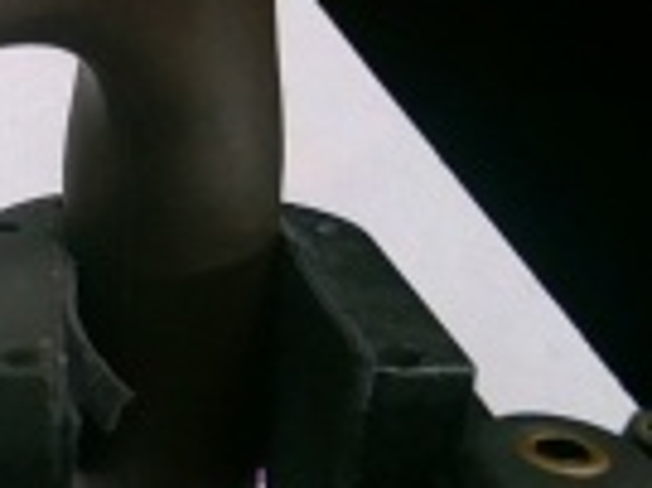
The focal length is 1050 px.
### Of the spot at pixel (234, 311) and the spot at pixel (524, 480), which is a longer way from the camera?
The spot at pixel (234, 311)

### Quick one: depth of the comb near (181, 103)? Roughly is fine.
9 centimetres

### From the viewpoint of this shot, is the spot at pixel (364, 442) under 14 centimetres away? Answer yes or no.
Yes

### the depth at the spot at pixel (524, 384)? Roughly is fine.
44 centimetres

